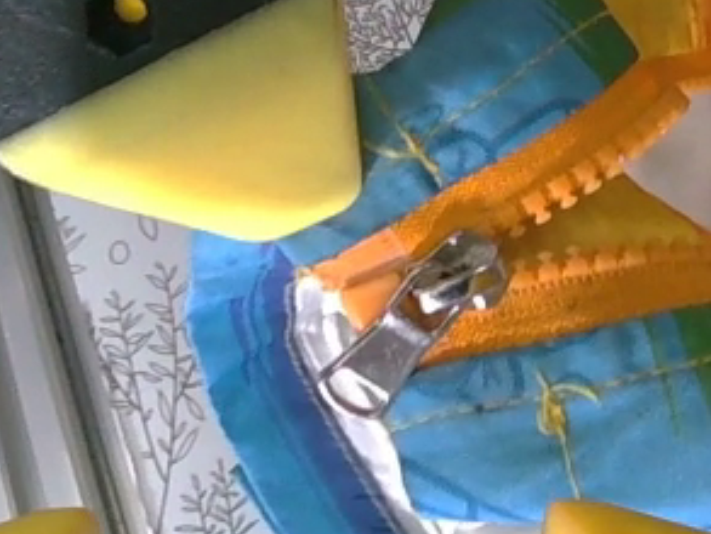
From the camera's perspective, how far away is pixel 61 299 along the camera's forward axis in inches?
9.98

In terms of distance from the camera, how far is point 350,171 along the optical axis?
0.10 metres

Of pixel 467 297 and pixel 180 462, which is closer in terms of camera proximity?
pixel 467 297

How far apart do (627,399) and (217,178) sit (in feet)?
0.20

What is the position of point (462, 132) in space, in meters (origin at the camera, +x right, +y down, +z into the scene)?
(0.012, -0.016, 0.110)

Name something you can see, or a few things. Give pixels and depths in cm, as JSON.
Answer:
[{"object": "orange zipper", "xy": [576, 149], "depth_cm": 11.2}]

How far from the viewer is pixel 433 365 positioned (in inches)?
4.87

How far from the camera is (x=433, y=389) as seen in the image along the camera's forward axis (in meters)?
0.12

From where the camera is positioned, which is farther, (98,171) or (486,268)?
(486,268)

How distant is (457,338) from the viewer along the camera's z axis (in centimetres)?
12.3

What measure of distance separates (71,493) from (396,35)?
0.15 metres

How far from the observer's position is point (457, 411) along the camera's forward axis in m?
0.12

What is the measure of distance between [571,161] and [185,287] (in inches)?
6.09

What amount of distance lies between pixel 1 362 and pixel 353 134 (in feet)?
0.60

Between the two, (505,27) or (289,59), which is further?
(505,27)

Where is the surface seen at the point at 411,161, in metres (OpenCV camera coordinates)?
(0.006, -0.012, 0.110)

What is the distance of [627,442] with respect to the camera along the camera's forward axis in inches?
4.81

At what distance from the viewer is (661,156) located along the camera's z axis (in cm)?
22.4
